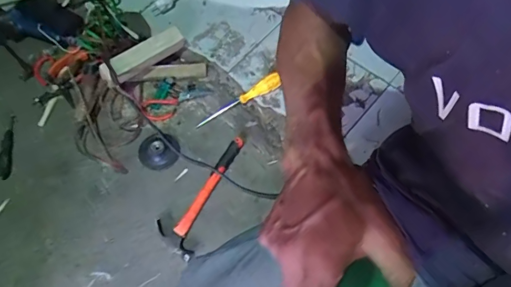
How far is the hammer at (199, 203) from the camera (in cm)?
78.6
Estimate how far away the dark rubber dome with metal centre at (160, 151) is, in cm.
80.8
